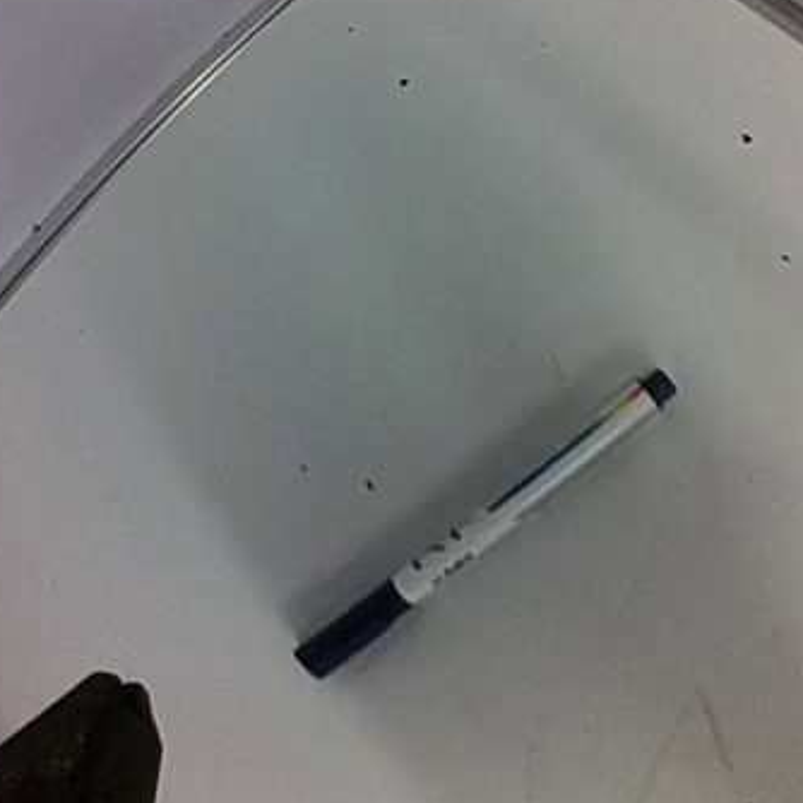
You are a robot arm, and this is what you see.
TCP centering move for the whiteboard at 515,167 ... Right by 0.9 centimetres, up by 0.8 centimetres.
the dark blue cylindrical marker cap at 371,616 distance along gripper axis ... 10.8 centimetres.
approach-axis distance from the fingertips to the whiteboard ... 20.7 centimetres.
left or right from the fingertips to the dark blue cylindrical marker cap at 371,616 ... Left.
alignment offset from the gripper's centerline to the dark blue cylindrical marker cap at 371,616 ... Left by 3.6 centimetres, down by 9.8 centimetres.
